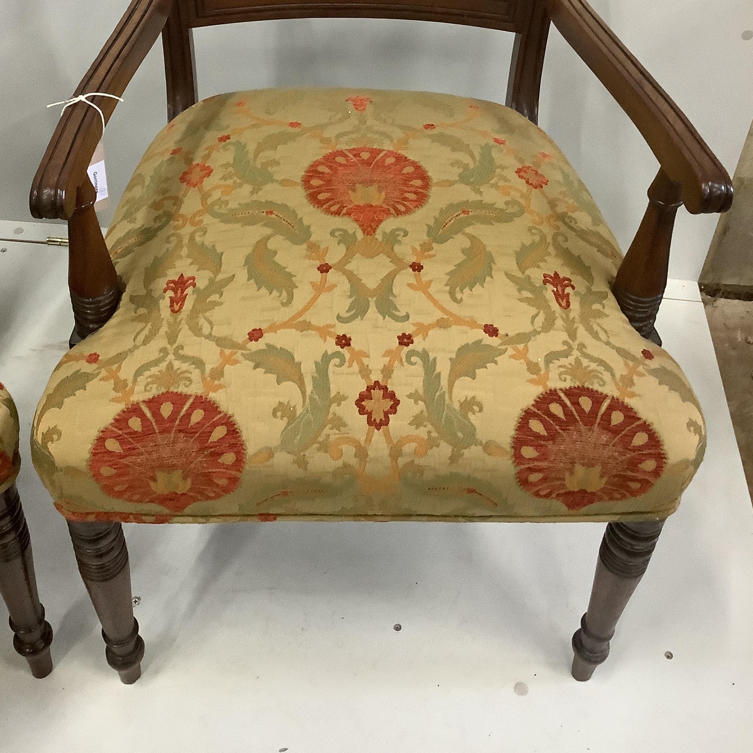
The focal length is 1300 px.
Length of the paper price tag at pixel (99,174)? No need to be exact. Approx. 6 cm
